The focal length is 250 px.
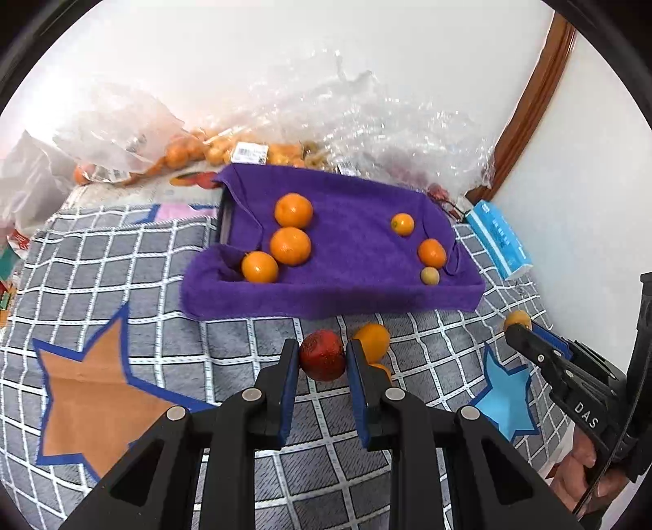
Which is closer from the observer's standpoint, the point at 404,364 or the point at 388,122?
the point at 404,364

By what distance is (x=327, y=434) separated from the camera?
169 millimetres

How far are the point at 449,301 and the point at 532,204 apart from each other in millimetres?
517

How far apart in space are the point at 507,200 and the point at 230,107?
0.72 metres

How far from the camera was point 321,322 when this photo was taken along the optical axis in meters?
0.23

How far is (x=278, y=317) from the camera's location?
222 millimetres

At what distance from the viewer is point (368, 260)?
298mm

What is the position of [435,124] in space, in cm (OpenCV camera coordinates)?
(15.6, -21.9, 27.1)

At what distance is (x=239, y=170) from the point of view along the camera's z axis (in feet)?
0.98

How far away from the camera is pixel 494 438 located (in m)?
0.05

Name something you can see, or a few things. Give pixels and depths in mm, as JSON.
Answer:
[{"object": "checked blanket", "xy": [122, 265], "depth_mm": 199}, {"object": "purple towel tray", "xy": [346, 294], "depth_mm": 221}, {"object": "red fruit", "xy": [323, 356], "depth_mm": 108}]

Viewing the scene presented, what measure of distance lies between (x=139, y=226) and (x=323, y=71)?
1.107 feet

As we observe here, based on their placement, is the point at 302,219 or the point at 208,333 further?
the point at 302,219

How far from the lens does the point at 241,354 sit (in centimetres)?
19.2

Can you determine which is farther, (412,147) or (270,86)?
(412,147)

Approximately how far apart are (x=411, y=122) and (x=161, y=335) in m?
0.42

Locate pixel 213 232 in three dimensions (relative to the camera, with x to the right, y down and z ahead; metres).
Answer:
(-0.121, -0.056, 0.258)

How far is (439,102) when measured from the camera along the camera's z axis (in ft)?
1.33
